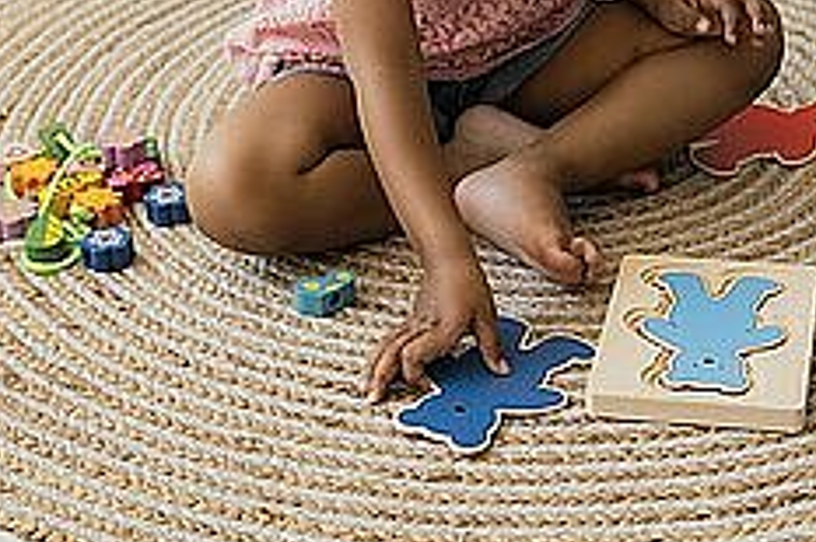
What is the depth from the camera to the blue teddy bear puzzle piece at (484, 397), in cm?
167.7
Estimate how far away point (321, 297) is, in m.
1.787
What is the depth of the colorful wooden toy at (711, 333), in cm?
171.2
